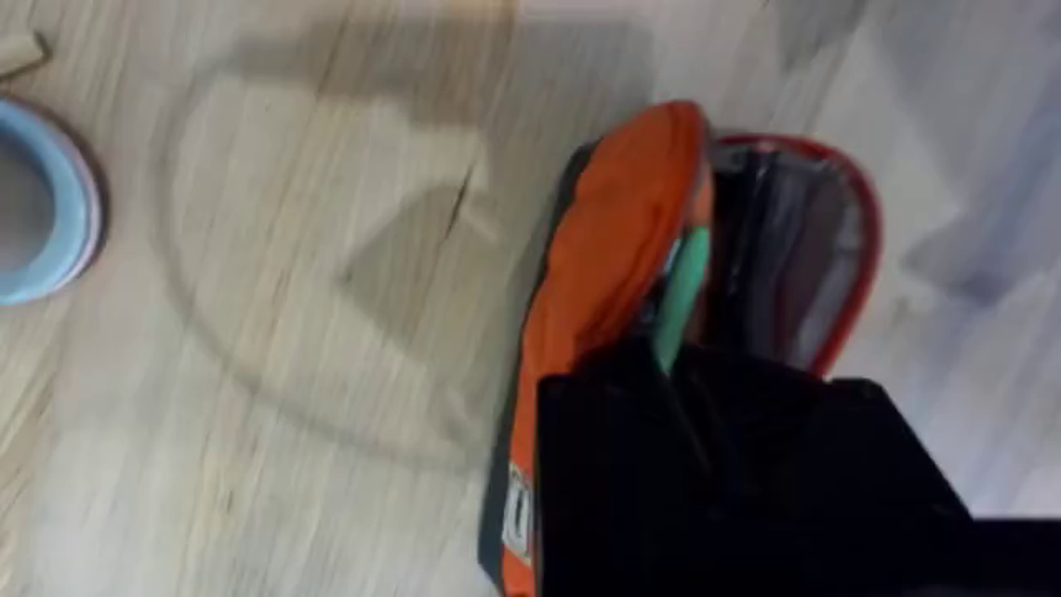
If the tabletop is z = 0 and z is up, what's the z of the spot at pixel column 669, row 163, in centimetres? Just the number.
10.5

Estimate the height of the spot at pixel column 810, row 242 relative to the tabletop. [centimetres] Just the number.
6.8

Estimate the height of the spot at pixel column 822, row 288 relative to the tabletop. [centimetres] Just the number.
8.2

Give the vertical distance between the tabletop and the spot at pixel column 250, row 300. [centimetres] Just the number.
0.0

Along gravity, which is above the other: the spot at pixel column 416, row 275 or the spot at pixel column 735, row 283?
spot at pixel column 735, row 283

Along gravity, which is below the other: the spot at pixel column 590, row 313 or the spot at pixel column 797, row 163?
spot at pixel column 797, row 163

